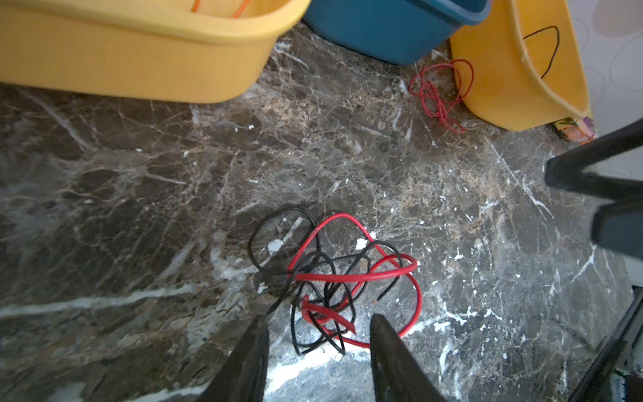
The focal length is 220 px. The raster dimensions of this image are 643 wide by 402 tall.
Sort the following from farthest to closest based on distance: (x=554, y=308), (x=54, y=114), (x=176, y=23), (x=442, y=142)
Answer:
(x=554, y=308), (x=442, y=142), (x=54, y=114), (x=176, y=23)

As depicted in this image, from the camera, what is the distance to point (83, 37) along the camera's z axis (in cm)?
7.0

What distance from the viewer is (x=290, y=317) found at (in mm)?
132

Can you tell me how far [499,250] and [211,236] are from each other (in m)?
0.282

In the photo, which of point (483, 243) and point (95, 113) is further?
point (483, 243)

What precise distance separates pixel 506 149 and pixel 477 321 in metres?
0.207

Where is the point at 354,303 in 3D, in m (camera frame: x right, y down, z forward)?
(0.024, 0.065, 0.153)

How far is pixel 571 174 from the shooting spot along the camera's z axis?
5.04 inches

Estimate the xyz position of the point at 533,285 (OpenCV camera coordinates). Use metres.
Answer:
(0.253, 0.093, 0.264)

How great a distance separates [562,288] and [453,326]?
0.758 ft

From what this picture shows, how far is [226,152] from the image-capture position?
0.430 feet

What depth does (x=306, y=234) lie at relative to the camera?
14.5 centimetres

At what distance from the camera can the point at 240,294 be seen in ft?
0.401

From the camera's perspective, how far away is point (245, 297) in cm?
12.3

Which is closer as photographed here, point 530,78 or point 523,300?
point 530,78

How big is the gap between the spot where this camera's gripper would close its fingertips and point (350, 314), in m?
0.064

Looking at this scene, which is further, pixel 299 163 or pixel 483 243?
pixel 483 243

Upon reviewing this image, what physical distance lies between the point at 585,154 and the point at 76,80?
9.64 inches

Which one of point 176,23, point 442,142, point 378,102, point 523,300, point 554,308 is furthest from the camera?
point 554,308

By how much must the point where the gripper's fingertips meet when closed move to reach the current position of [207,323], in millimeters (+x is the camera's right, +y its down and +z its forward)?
(-55, 7, 19)

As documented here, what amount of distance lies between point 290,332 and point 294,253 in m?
0.042

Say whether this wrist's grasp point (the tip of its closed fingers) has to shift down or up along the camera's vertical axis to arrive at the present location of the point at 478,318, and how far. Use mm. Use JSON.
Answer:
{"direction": "down", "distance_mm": 51}

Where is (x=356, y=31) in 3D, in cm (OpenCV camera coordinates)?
(2.8, -11.6, 16.5)

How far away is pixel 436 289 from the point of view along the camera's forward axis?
0.191 meters

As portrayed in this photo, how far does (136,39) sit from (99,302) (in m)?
0.100

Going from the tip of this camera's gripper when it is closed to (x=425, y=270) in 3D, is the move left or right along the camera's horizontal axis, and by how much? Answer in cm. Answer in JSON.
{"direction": "right", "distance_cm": 9.0}

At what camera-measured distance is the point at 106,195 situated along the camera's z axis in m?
0.104
